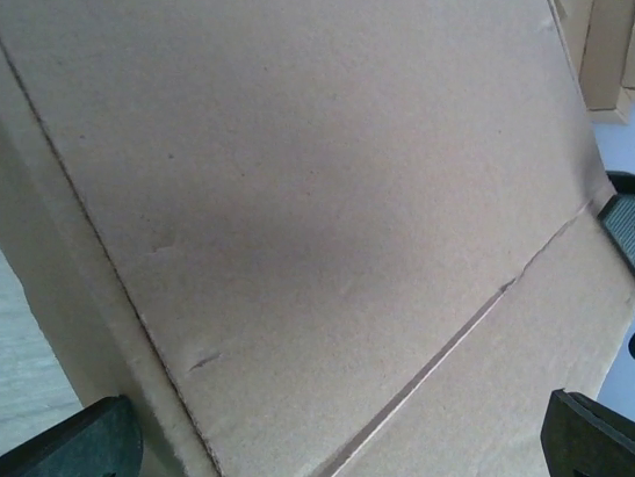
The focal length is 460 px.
- Has the point at (304, 339) got more than 0.24 m of space between it and the camera? Answer yes or no.
- No.
- When you look at this picture and think about how far things are from the camera, which would you say is nearer, the point at (37, 187) or the box at (314, 202)? Use a full sentence.
- Weighing the point at (37, 187) against the box at (314, 202) for camera distance, the nearer is the point at (37, 187).
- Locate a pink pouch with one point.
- The camera can't see the pink pouch from here.
